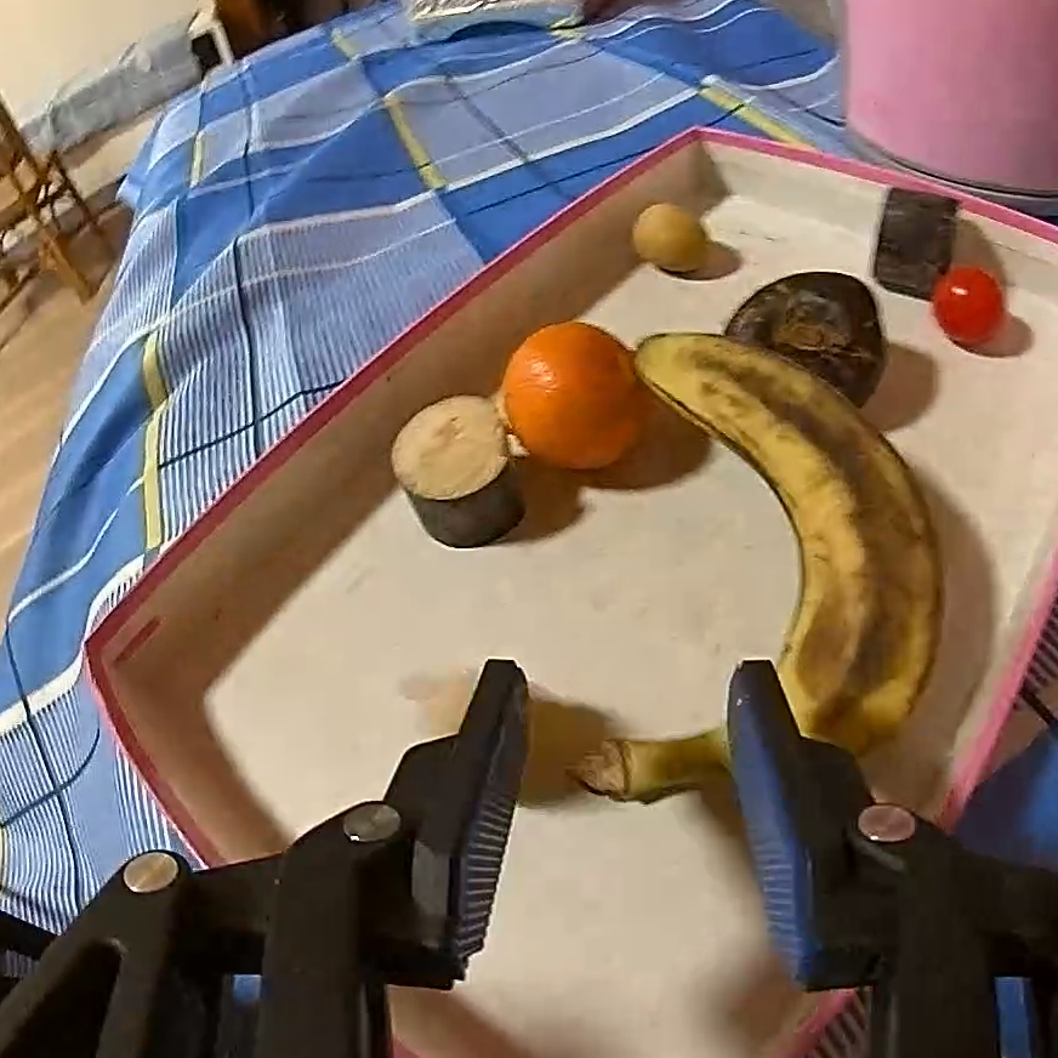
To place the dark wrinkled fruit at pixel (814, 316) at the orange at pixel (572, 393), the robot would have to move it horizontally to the left in the image.
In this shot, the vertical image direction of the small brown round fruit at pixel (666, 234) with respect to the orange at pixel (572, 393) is up.
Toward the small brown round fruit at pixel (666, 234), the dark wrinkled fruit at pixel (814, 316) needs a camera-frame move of 3.8 centimeters left, 4.2 centimeters up and 5.5 centimeters forward.
